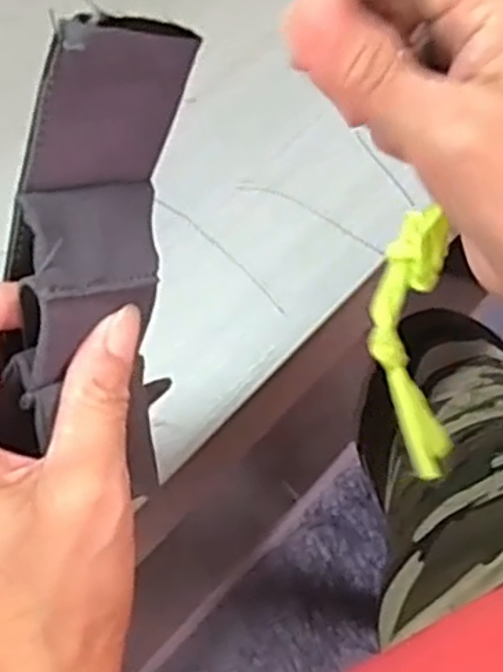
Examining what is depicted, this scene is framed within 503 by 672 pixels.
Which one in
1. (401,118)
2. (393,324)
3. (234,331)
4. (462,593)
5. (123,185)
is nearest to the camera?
(401,118)

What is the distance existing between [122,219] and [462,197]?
0.107 metres

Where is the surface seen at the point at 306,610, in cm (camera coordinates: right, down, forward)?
(7.1, 34.9, 106.4)

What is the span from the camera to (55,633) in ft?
0.741

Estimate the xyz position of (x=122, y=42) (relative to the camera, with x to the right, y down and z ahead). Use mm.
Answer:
(-34, -78, 218)

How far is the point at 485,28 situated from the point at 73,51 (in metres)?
0.109

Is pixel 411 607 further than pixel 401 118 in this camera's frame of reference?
Yes

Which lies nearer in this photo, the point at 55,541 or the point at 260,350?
the point at 55,541

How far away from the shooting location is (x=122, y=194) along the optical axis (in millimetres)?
261

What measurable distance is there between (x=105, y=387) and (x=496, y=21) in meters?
0.152

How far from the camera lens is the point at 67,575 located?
226 mm

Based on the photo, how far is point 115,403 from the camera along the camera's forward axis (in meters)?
0.252

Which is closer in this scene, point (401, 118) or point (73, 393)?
point (401, 118)

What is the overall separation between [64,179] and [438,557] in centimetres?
33.6

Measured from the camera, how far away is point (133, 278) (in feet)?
0.870

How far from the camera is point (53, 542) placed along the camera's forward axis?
0.735 ft

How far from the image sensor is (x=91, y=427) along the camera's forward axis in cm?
24.4

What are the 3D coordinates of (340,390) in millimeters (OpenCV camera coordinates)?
(87, 53, 798)

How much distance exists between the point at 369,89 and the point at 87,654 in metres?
0.169

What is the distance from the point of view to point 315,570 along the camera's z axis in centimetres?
107.7

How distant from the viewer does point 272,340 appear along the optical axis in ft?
1.336

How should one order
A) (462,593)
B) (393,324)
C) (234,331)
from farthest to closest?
(462,593) → (234,331) → (393,324)

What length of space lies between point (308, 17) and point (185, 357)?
0.728ft
